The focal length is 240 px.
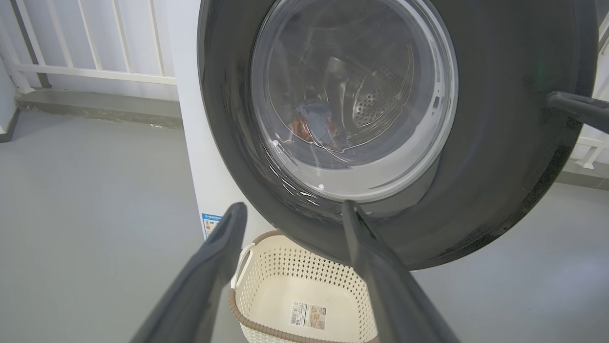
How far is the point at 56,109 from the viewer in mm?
1195

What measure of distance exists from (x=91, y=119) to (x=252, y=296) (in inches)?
53.85

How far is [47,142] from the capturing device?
3.375 ft

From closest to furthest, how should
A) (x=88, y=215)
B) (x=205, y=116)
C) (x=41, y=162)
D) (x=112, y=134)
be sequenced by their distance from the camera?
(x=205, y=116)
(x=88, y=215)
(x=41, y=162)
(x=112, y=134)

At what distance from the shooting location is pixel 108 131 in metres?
1.156

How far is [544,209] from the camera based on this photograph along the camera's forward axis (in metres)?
0.982

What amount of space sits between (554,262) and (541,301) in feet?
0.711

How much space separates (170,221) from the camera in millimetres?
717

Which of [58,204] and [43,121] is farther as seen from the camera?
[43,121]

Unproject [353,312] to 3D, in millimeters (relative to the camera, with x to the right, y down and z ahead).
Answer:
(108, 315, 536)

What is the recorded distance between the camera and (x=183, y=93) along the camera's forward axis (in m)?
0.415

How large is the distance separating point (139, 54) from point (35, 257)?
96.8 cm

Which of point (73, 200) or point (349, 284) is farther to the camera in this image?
point (73, 200)

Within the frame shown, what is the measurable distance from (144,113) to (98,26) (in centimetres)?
44.4

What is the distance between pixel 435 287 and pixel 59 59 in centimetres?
189.2

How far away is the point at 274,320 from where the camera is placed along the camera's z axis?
1.672ft

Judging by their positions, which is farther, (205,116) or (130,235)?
(130,235)

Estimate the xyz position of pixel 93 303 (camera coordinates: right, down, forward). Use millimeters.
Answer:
(-460, 288, 494)

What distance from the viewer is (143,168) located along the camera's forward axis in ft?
3.060

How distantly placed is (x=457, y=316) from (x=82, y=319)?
82.1cm

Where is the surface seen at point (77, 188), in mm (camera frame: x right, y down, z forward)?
(-796, 59, 794)

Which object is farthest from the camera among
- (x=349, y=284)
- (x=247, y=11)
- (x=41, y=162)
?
(x=41, y=162)

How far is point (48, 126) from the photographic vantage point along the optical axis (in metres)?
1.117
